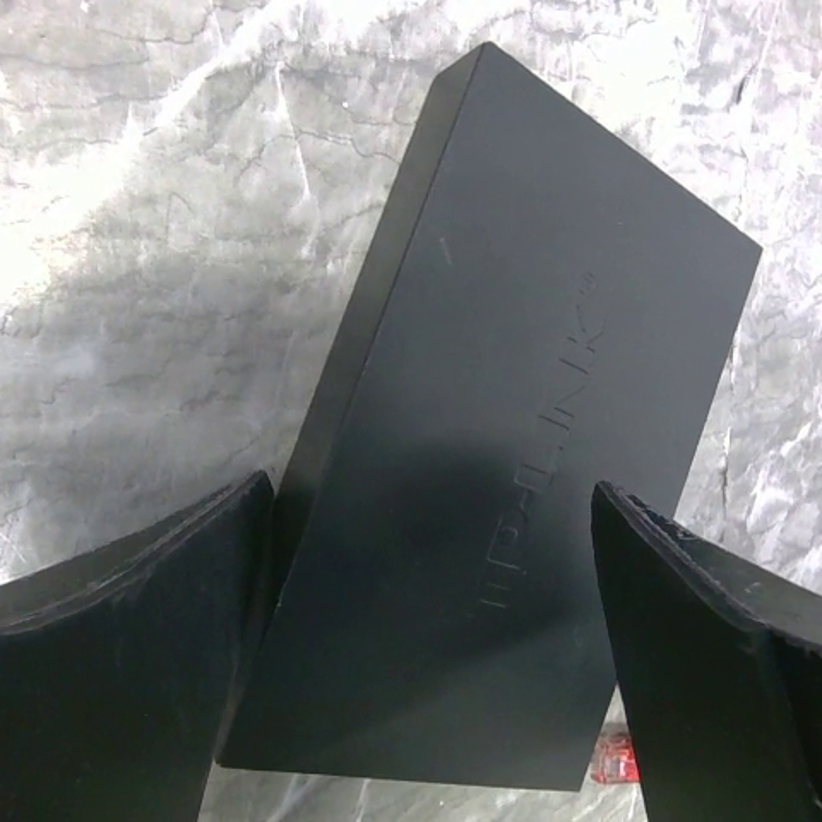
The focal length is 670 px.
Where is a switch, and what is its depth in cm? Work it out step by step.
Location: (509, 430)
Endpoints: (381, 778), (604, 130)
Span in the image = √((604 − 381)² + (778 − 130)²) = 685 px
Physical span ≈ 15.5 cm
Depth = focal length × physical span ÷ span in the image = 670 × 15.5 ÷ 685 = 15.2 cm
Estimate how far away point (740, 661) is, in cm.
7.1
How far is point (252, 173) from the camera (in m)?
0.14
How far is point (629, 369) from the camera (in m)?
0.17
